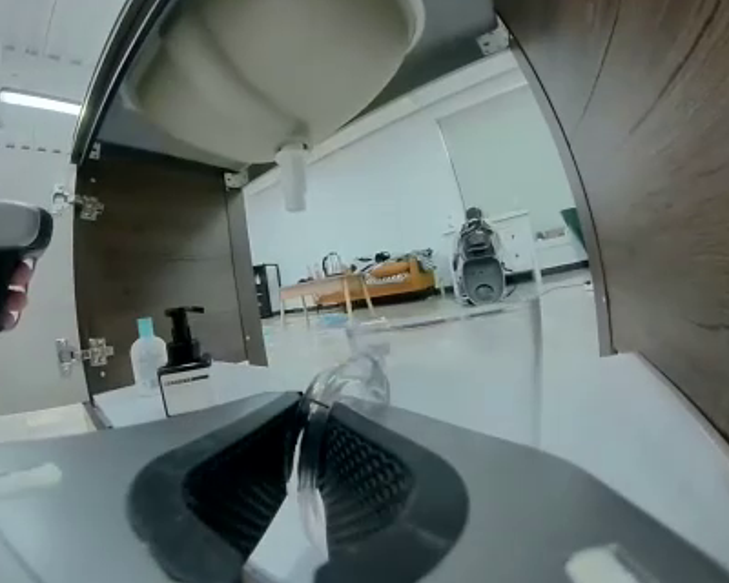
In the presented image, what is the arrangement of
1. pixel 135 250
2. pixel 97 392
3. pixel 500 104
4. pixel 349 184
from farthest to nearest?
1. pixel 349 184
2. pixel 500 104
3. pixel 135 250
4. pixel 97 392

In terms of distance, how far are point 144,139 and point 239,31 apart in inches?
15.87

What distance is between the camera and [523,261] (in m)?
2.992

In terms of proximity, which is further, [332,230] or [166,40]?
[332,230]

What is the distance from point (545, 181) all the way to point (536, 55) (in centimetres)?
383.9

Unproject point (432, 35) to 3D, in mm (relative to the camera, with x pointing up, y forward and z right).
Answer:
(436, 367, 141)

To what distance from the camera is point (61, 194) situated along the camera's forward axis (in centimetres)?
29.8

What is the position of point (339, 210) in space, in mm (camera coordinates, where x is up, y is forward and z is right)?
(1385, 4569, -398)

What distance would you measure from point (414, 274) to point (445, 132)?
7.414ft

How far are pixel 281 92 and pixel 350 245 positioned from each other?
14.056 feet

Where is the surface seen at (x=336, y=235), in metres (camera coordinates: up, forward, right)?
(0.952, 4.642, -0.470)

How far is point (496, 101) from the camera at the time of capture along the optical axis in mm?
3346

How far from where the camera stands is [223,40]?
0.218 m

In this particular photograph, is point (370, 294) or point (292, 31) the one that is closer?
point (292, 31)

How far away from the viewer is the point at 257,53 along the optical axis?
24.2 cm

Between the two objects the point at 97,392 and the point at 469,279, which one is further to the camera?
the point at 469,279

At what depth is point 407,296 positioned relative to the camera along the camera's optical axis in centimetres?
372.7

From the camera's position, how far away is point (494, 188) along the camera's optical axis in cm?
357.8

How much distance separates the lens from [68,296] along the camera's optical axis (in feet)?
1.031

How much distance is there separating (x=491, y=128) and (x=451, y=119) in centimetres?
61.6

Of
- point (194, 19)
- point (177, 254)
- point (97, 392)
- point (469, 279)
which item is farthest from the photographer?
point (469, 279)

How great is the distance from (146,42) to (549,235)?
416.9cm

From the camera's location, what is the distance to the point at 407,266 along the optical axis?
11.452 ft
